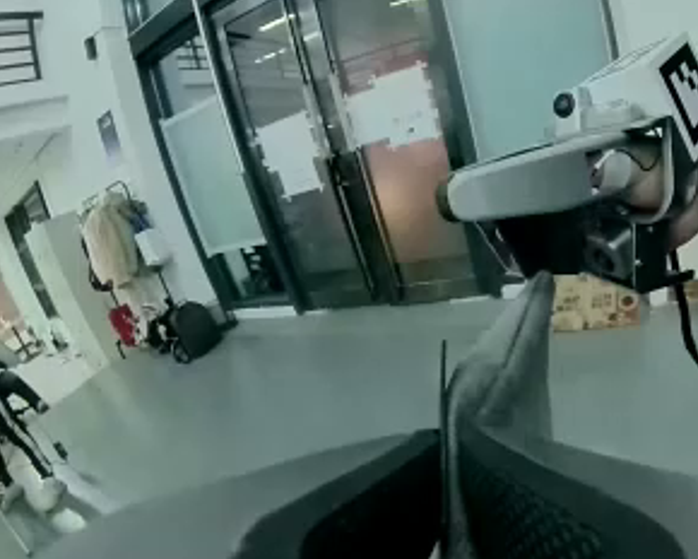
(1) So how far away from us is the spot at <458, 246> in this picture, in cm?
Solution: 230.1 cm
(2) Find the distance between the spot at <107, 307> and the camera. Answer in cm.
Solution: 379.7 cm
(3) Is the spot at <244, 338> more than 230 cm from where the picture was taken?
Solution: yes
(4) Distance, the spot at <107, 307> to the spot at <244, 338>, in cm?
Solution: 190.4 cm
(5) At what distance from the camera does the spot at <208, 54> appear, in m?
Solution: 2.421 m
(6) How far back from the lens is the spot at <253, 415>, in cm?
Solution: 205.5 cm
